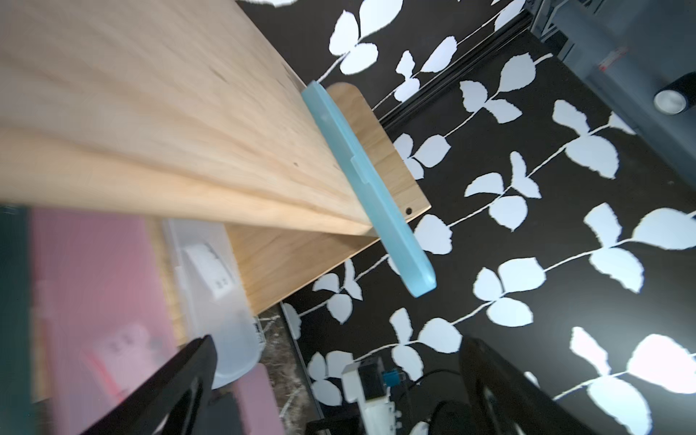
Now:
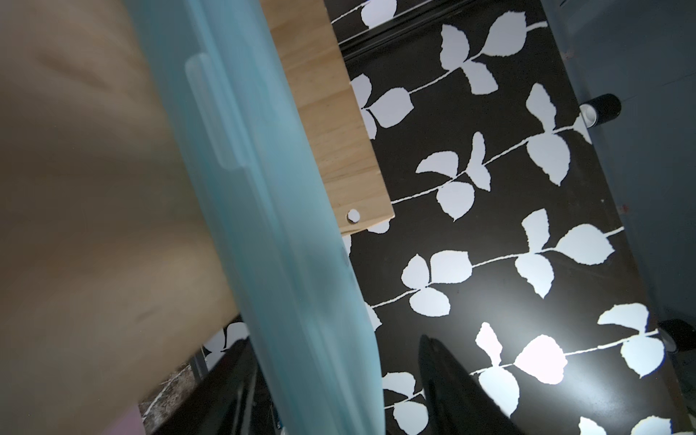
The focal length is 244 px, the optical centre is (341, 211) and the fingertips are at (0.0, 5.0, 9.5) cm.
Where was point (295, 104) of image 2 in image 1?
[372, 164]
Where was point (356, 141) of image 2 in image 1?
[403, 173]
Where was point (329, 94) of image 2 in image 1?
[385, 156]
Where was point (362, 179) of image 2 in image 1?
[410, 191]
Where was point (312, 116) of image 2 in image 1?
[380, 167]
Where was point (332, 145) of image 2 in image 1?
[392, 178]
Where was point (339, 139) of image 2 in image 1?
[394, 175]
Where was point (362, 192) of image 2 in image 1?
[411, 197]
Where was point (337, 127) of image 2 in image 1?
[393, 169]
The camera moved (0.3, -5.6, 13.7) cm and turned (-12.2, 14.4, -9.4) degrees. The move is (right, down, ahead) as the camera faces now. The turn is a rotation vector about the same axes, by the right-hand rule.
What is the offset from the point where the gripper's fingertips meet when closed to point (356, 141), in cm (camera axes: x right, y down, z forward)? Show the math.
Match in image 1: (403, 173)
Lens distortion: small
With the camera's turn undone = (403, 173) rotated by (12.2, -14.4, 9.4) degrees = (352, 126)
Disparity in y = 126 - 141 = -15 px
Pixels from centre = 126 - 211 = -85 px
Depth = (focal length · move down - pixels from centre · move ahead) / disparity = (244 · (-5.6) - (-85) · 13.7) / (-15) = (-1366.4 - (-1164.5)) / (-15) = -201.9 / (-15) = 13.5 cm
Right of the camera ≈ 0.8 cm
Down from the camera ≈ -3.7 cm
Offset = (right, down, depth) - fingertips = (0.8, -3.7, 13.5) - (0.0, 5.0, 9.5) = (0.8, -8.7, 4.0) cm
Between the fingers? no
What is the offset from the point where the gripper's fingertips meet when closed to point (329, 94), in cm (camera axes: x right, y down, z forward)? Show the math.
Match in image 1: (385, 156)
Lens distortion: small, but non-square pixels can throw off triangulation
Estimated depth ≈ 14.0 cm
Right of the camera ≈ -0.7 cm
Down from the camera ≈ -6.3 cm
Offset = (right, down, depth) - fingertips = (-0.7, -6.3, 14.0) - (0.0, 5.0, 9.5) = (-0.7, -11.3, 4.5) cm
Between the fingers? no
